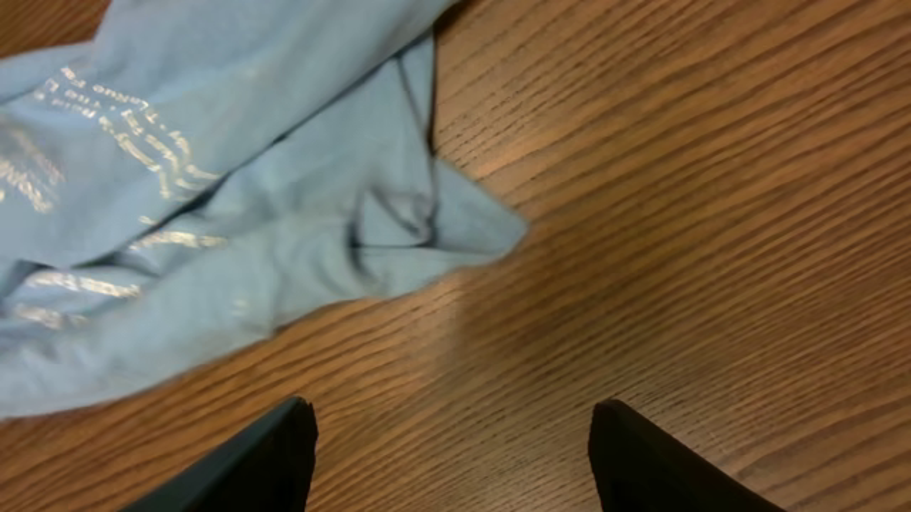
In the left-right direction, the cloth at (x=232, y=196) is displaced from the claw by 105 mm to the left.
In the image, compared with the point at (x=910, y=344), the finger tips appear lower.
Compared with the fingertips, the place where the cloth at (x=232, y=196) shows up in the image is higher.
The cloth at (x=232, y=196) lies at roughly 218 mm from the camera.
